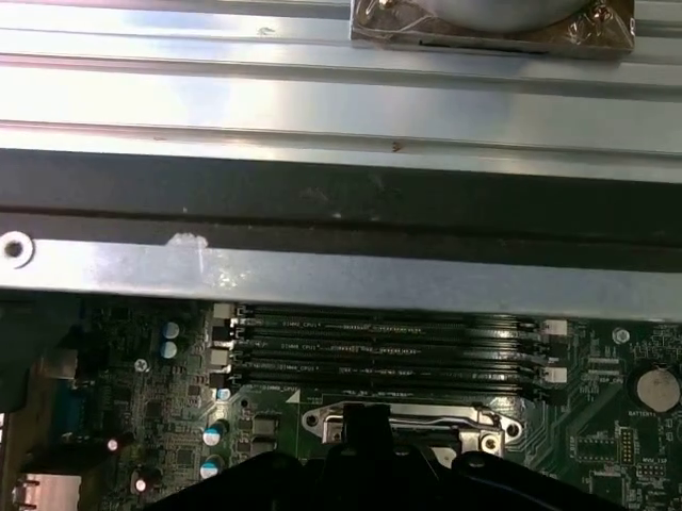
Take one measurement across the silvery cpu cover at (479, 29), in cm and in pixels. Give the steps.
Real size: about 15.9 cm
Edges: (352, 29), (634, 29)
Size in pixels = 634 - 352 = 282 px
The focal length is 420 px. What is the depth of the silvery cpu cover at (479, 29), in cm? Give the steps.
Distance = focal length * real size / size in pixels = 420 * 15.9 / 282 = 23.7 cm
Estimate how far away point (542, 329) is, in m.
0.189
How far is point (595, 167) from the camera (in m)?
0.235
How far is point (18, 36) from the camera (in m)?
0.239
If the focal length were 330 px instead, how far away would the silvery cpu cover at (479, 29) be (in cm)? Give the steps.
Distance = focal length * real size / size in pixels = 330 * 15.9 / 282 = 18.6 cm
